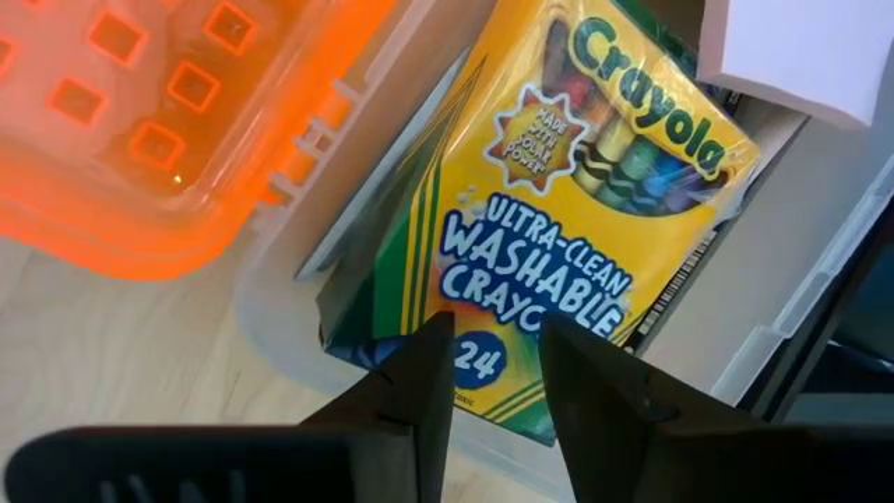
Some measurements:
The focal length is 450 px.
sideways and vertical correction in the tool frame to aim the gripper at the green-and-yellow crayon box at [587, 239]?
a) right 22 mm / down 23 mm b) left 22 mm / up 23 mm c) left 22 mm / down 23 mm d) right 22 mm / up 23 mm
d) right 22 mm / up 23 mm
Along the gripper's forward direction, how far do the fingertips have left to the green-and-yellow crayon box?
5 mm
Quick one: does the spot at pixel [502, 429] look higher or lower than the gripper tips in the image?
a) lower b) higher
a) lower
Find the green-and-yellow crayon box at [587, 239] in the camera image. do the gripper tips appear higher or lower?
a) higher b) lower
b) lower
